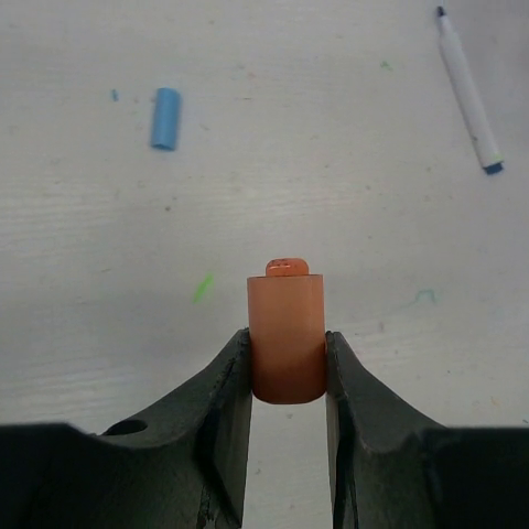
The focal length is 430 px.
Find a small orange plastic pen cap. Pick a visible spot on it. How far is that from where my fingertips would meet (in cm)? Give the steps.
Where the fingertips would meet: at (294, 339), depth: about 14.8 cm
Small orange plastic pen cap: at (287, 325), depth: about 13.0 cm
Ahead = object depth - fingertip depth = 13.0 - 14.8 = -1.8 cm
Right of the fingertips: about -0.1 cm
Down from the fingertips: about -0.7 cm
Distance = sqrt(ahead^2 + right^2 + down^2) = sqrt((-1.8)^2 + (-0.1)^2 + (-0.7)^2) = 1.9 cm
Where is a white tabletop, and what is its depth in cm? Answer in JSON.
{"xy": [78, 288], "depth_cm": 22.0}
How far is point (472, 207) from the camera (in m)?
0.29
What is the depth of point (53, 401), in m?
0.22
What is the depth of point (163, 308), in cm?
23.2
